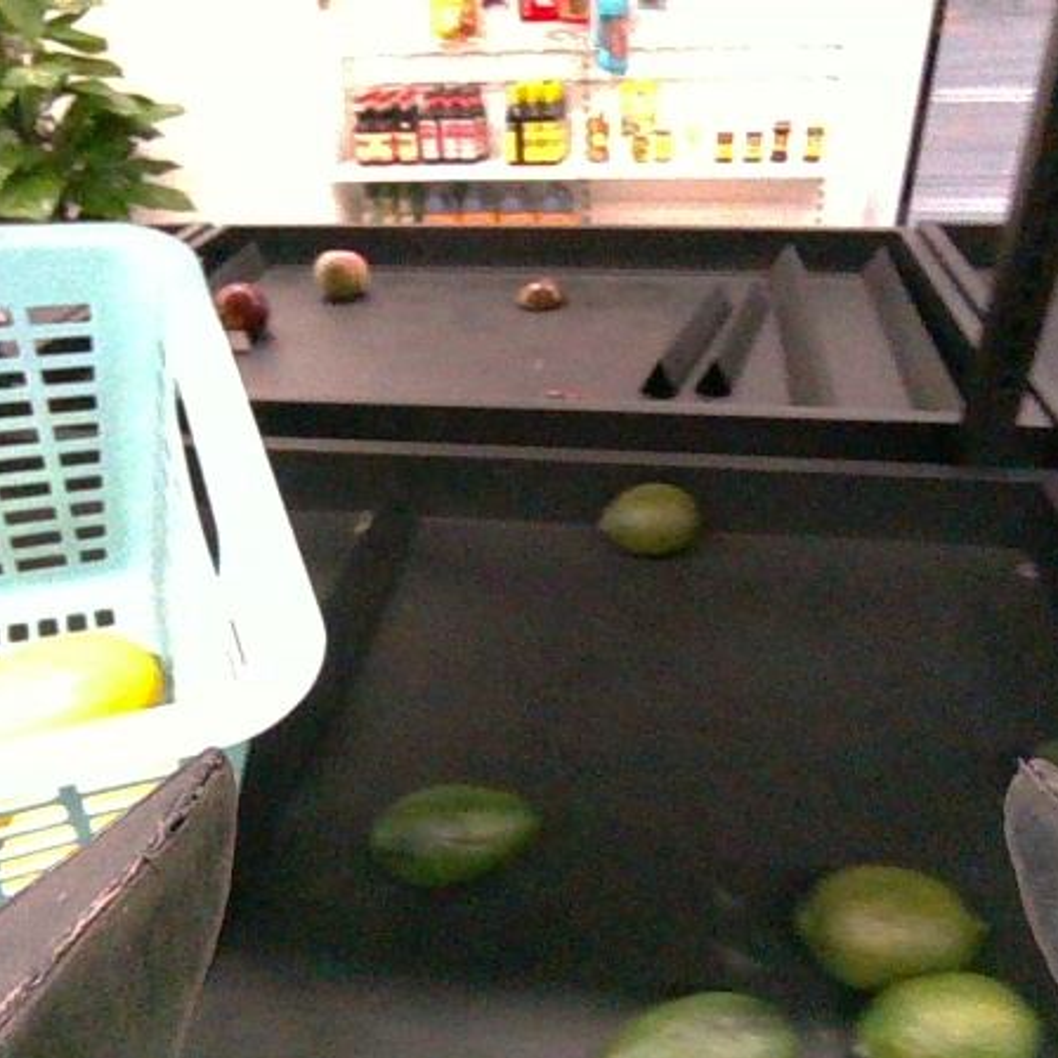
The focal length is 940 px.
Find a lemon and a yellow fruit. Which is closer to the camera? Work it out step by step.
Lemon: at (650, 520), depth ~ 87.6 cm
Yellow fruit: at (67, 678), depth ~ 36.3 cm
Depths: 36.3 < 87.6
Closer: yellow fruit
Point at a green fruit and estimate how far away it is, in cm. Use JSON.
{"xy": [714, 1056], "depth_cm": 43.2}
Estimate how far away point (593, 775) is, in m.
0.65
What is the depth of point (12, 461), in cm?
43.0
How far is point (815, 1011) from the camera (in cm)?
48.9
